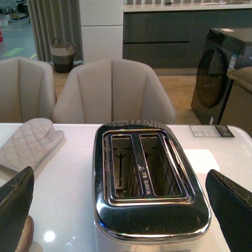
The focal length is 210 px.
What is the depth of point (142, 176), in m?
0.31
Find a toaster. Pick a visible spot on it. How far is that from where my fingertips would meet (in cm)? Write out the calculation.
Where the fingertips would meet: at (118, 175), depth ≈ 10.0 cm
Toaster: at (150, 210), depth ≈ 25.8 cm
Forward = object depth - fingertip depth = 25.8 - 10.0 = 15.8 cm
Right of the fingertips ≈ 5.1 cm
Down from the fingertips ≈ 7.9 cm
Distance = sqrt(forward^2 + right^2 + down^2) = sqrt(15.8^2 + 5.1^2 + 7.9^2) = 18.4 cm
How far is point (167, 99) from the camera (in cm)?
83.6
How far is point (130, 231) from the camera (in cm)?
23.8
